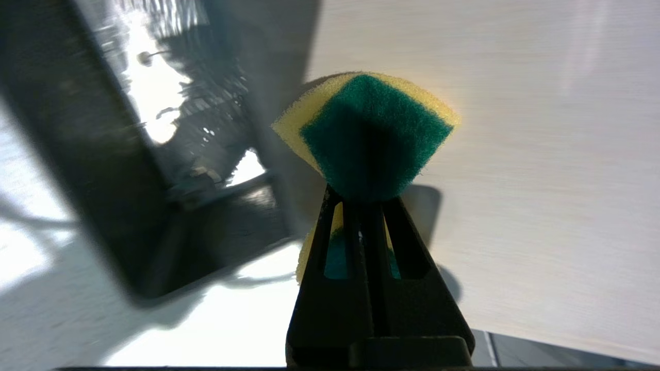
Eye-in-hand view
At what distance from the camera does the surface at (135,330) appear in inches? Use a full sentence.

From the lens, the surface at (135,330) is about 9.9 inches away.

please estimate depth for the surface at (253,271)
(in inches) Use a full sentence.

The depth of the surface at (253,271) is 10.7 inches.

Which would the camera see as farther away: the surface at (257,283) or the surface at (156,88)? Use a full sentence.

From the camera's viewpoint, the farther of the surface at (257,283) and the surface at (156,88) is the surface at (156,88).

How far away from the viewer does the surface at (102,275) sit in inches? Use a full sentence.

In this image, the depth of the surface at (102,275) is roughly 9.5 inches.

